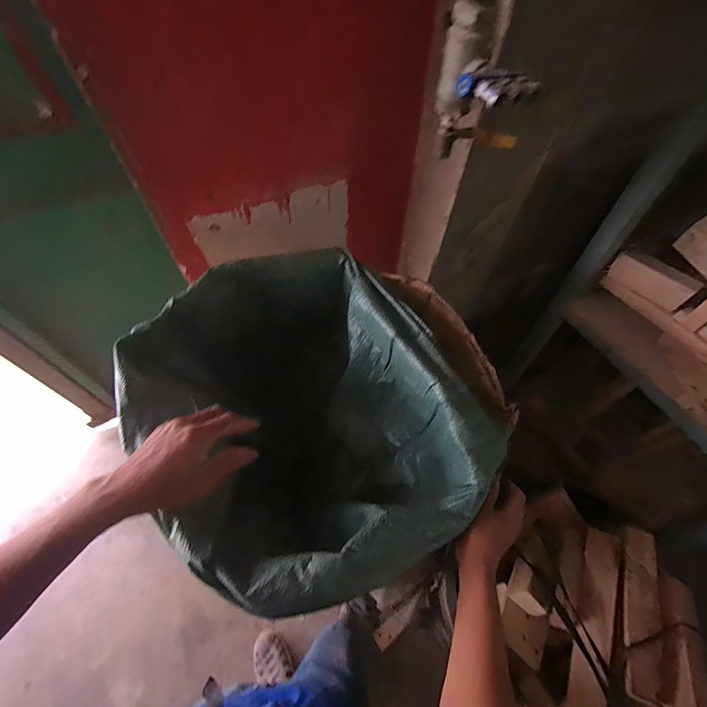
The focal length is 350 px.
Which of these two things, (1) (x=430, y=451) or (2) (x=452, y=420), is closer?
(2) (x=452, y=420)

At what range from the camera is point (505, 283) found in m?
1.546

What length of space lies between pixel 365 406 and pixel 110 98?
0.696 m

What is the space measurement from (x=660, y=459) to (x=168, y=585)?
1674 millimetres

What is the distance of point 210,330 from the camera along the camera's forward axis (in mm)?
664

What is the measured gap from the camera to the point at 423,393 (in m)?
0.594

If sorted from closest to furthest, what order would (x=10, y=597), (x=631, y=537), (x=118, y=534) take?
(x=10, y=597) < (x=631, y=537) < (x=118, y=534)

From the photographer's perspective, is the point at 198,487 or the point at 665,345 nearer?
the point at 198,487

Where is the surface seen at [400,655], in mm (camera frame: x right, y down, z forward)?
(150, 967, 1119)

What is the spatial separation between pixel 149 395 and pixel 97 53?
0.526m

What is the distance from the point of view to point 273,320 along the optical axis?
29.41 inches

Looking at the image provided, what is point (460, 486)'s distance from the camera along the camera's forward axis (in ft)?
1.746

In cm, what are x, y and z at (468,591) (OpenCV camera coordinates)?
(14.8, 30.6, 44.8)

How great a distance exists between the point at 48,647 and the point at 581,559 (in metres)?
1.601

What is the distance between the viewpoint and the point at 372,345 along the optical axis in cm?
68.8

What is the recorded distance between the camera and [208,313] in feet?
2.177

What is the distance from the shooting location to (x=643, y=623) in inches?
28.84

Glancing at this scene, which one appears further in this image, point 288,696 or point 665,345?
point 665,345

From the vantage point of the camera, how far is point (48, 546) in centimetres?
31.3

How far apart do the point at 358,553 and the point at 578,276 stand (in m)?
0.896

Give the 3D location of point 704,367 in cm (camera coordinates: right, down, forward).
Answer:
(78.9, 3.2, 78.4)

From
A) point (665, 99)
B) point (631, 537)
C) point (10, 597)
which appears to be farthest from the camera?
point (665, 99)

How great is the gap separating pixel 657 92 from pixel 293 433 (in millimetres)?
1472
